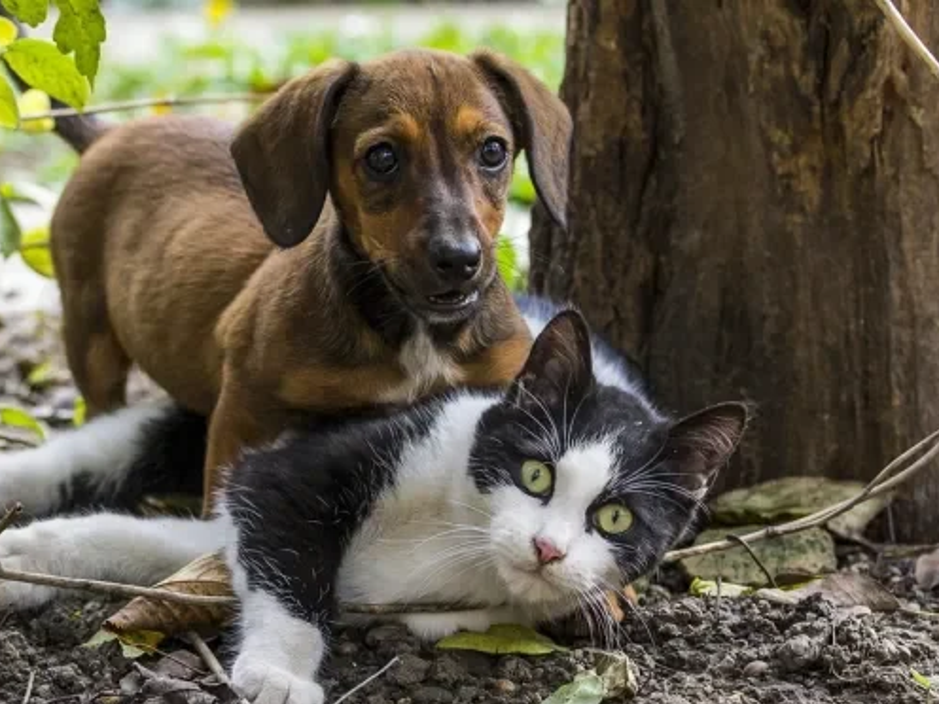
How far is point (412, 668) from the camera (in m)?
2.619
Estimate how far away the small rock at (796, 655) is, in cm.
260.0
